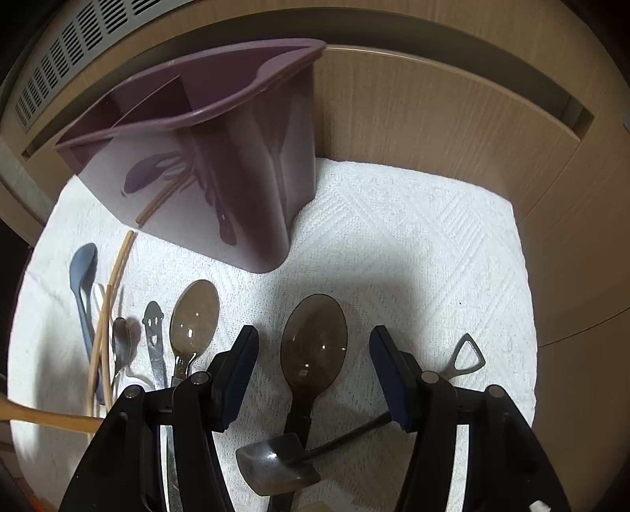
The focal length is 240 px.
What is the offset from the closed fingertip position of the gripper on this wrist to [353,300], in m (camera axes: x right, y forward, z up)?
(0.021, 0.000, 0.018)

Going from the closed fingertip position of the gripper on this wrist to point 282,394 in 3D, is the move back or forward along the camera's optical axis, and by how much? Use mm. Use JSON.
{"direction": "back", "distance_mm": 21}

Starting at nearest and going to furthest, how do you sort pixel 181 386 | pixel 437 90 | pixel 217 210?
pixel 181 386 → pixel 217 210 → pixel 437 90

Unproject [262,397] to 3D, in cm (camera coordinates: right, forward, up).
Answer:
(-2.6, 10.8, -6.6)

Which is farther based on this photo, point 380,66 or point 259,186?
point 380,66

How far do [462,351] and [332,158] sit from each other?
0.167m

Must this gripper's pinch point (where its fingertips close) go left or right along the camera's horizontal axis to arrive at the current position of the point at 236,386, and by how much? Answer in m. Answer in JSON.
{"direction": "left", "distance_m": 0.030}

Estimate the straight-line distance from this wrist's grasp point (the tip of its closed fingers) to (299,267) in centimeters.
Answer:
3.9

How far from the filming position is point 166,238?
0.148m

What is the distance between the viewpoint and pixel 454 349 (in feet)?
0.369

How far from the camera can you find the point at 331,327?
11.1cm

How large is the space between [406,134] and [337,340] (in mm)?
146

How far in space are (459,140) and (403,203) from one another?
69 mm

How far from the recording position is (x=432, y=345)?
0.376 ft

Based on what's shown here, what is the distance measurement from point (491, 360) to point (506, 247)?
86mm

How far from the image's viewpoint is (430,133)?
14.0cm

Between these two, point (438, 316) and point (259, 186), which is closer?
point (259, 186)

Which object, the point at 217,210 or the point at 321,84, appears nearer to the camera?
the point at 217,210

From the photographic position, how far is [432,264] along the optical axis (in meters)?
0.135

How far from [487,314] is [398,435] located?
89 millimetres

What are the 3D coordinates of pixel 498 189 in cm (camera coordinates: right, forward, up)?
(16.1, 15.7, 6.7)

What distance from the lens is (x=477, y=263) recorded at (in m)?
0.134

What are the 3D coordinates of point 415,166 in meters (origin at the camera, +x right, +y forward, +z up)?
(0.081, 0.169, 0.080)

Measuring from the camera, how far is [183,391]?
0.213 ft

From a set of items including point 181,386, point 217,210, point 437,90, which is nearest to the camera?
point 181,386

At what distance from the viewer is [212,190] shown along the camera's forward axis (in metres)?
0.075

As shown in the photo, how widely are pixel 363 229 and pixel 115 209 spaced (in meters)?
0.185
